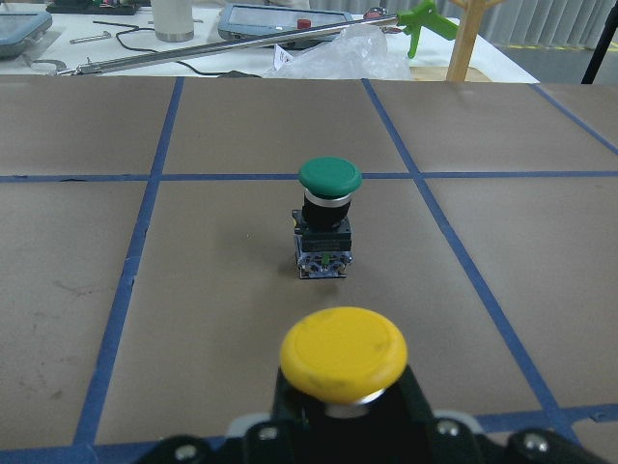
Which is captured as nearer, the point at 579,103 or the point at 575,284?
the point at 575,284

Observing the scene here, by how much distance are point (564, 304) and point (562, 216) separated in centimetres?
11.0

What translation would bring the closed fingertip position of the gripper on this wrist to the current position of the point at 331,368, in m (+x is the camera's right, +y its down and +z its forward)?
(-0.006, -0.018, -0.027)

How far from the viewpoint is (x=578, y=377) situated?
0.842 feet

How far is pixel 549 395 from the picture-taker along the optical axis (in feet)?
0.807

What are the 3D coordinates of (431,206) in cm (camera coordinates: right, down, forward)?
(10.0, -1.9, 38.2)

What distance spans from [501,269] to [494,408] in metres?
0.116

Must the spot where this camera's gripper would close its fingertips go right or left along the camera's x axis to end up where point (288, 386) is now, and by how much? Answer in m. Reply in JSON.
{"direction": "left", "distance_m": 0.019}

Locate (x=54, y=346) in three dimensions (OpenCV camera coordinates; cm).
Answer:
(-14.8, 6.7, 25.3)

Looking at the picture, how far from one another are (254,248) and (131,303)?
0.297 feet

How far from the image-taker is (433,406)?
0.780ft

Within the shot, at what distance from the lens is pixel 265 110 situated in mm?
510

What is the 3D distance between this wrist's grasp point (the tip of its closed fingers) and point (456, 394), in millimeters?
112

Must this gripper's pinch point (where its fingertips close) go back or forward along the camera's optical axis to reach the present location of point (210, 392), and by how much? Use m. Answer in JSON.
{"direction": "forward", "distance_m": 0.077}

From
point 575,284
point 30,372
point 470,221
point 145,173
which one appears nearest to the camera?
point 30,372

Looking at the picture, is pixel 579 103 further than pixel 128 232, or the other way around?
pixel 579 103

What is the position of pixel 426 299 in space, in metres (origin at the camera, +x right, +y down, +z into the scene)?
(0.075, 0.047, 0.298)

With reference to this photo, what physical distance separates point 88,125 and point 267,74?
315 mm

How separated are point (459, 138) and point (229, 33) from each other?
593mm

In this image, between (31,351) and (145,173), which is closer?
(31,351)

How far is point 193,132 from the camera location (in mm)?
461

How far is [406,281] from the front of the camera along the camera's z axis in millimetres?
309

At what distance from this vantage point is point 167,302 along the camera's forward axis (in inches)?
11.17

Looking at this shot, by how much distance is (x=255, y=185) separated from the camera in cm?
39.2

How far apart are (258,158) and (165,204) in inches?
4.14

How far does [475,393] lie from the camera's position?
245 millimetres

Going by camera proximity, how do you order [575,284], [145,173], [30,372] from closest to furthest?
[30,372] → [575,284] → [145,173]
